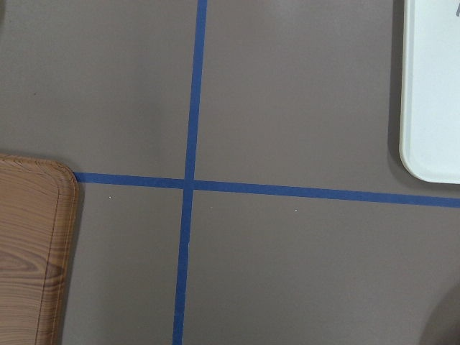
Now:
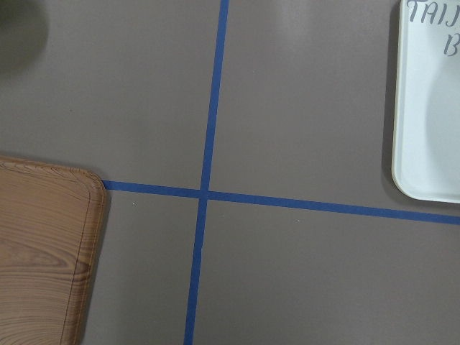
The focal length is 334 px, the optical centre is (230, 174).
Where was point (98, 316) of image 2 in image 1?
[75, 323]
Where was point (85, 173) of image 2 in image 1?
[52, 165]
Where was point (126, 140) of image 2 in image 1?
[99, 126]
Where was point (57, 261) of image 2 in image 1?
[26, 265]
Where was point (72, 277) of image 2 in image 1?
[44, 281]
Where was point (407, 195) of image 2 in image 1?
[418, 177]
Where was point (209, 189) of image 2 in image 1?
[195, 178]
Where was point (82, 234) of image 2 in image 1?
[52, 234]
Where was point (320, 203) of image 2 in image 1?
[320, 190]
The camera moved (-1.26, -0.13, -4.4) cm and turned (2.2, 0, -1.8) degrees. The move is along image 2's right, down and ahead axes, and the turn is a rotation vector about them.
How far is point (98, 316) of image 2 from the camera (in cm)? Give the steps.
Same point in image 1: (75, 323)
Lens distortion: small
With the camera's turn undone = (75, 323) rotated by (-2.2, 0, 1.8) degrees = (67, 334)
Shift in x = 67 - 98 = -31 px
Pixels from centre = 67 - 230 = -163 px
Depth = (focal length × move right - pixels from centre × move ahead) / shift = (334 × (-1.26) - (-163) × (-4.4)) / (-31) = (-420.84 - 717.2) / (-31) = -1138.04 / (-31) = 36.7 cm
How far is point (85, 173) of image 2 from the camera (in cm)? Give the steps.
Same point in image 1: (52, 165)
Lens distortion: small
With the camera's turn undone = (52, 165) rotated by (-2.2, 0, 1.8) degrees = (52, 172)
Shift in x = 52 - 85 = -33 px
Pixels from centre = 52 - 230 = -178 px
Depth = (focal length × move right - pixels from centre × move ahead) / shift = (334 × (-1.26) - (-178) × (-4.4)) / (-33) = (-420.84 - 783.2) / (-33) = -1204.04 / (-33) = 36.5 cm
